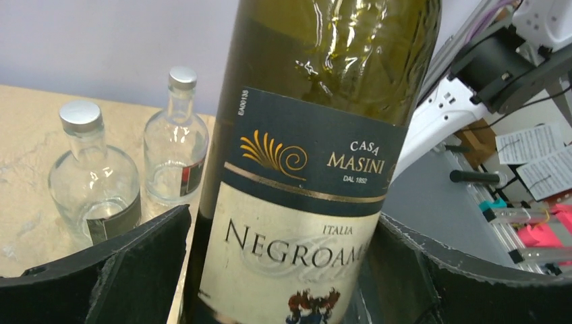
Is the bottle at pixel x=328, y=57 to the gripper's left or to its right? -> Right
